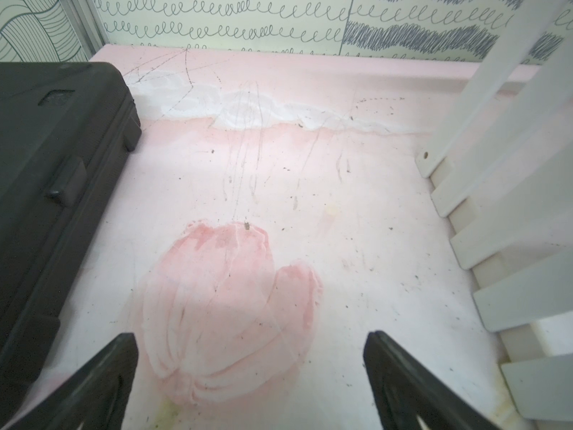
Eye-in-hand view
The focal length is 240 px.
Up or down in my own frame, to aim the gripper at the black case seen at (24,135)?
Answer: Move the gripper up.
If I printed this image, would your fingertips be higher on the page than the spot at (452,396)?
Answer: Yes.
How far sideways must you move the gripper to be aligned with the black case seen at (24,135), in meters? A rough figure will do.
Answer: Looks like 0.14 m left.
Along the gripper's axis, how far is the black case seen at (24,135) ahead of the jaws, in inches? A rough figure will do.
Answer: About 3 in along the axis.
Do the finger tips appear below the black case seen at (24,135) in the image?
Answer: Yes.
